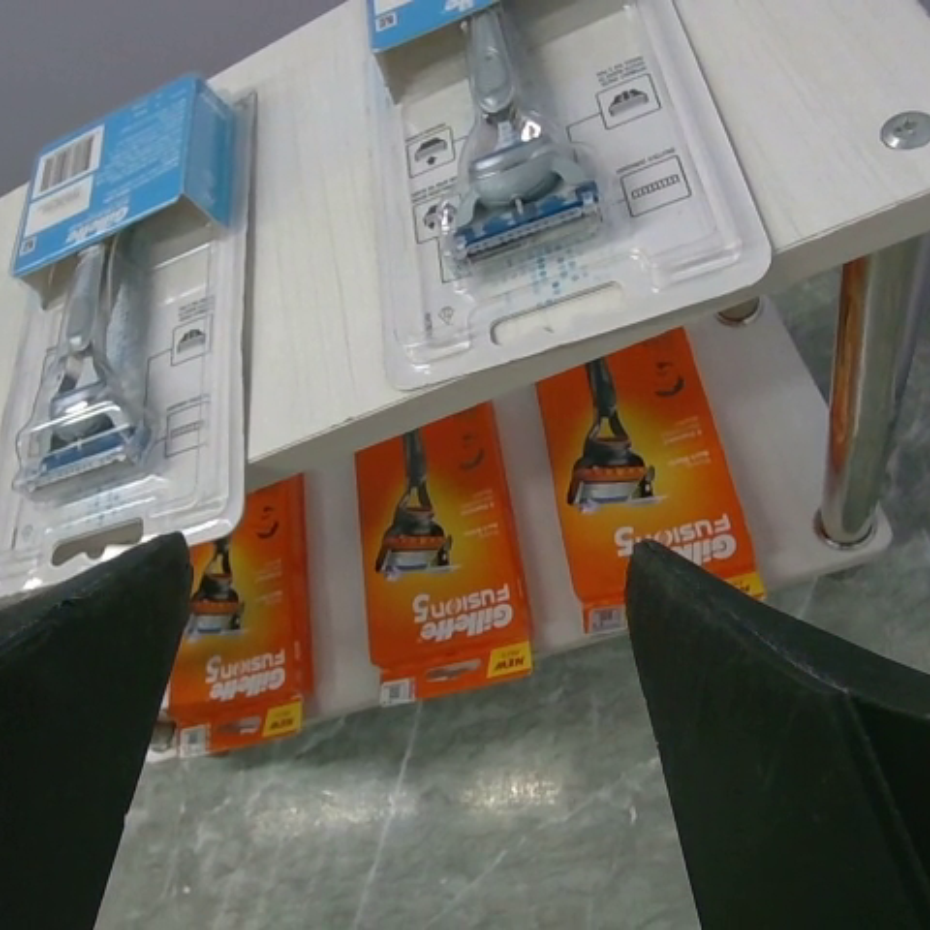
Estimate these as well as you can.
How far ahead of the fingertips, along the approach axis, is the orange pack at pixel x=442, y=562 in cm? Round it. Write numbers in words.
Eighteen centimetres
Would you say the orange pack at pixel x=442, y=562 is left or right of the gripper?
Right
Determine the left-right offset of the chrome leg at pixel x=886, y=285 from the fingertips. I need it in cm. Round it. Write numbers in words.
Right: fourteen centimetres
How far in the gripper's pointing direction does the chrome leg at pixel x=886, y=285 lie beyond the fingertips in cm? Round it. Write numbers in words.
Ten centimetres
